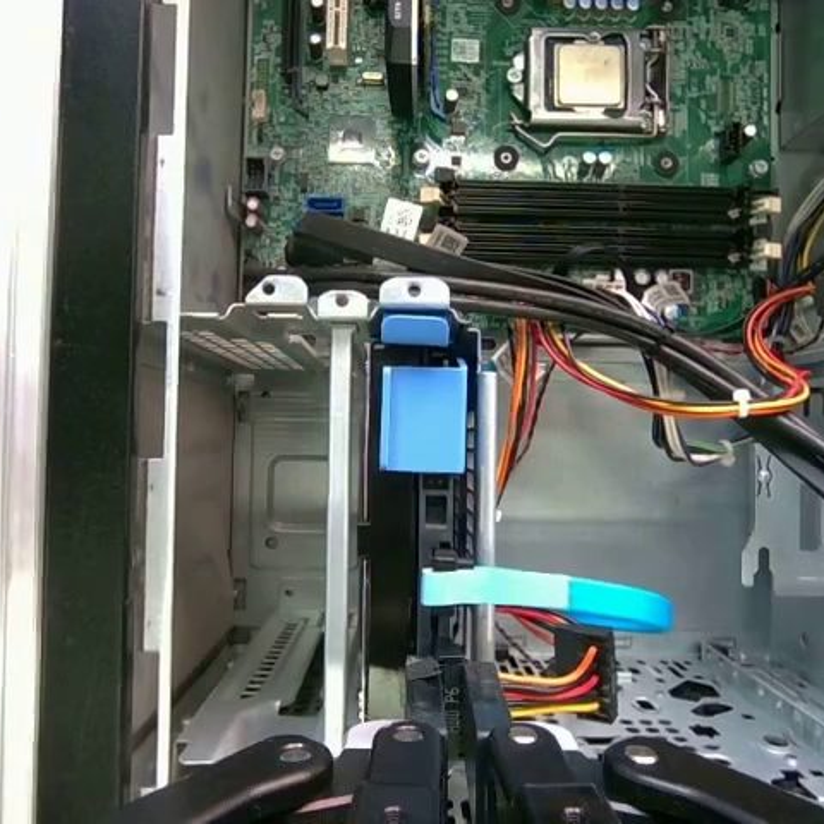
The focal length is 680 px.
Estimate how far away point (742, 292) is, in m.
0.312
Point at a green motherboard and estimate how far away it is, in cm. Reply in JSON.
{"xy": [718, 38], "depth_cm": 31.7}
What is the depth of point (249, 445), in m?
0.319
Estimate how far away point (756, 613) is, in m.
0.321
